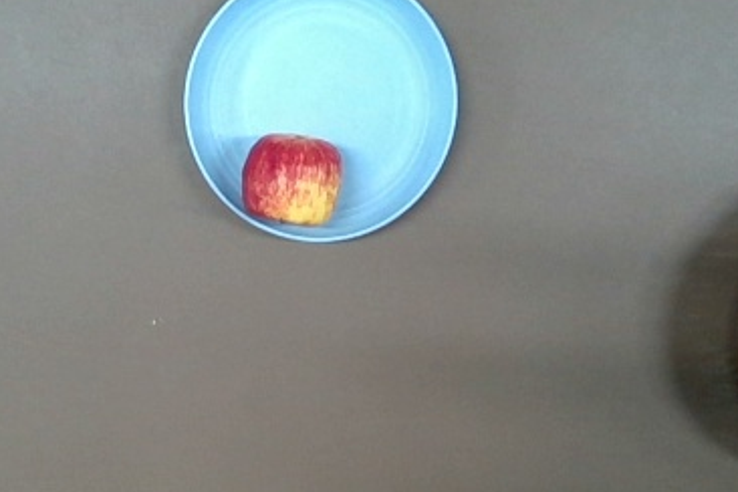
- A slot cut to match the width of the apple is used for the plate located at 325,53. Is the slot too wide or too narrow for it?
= too narrow
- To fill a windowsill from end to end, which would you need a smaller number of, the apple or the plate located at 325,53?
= the plate
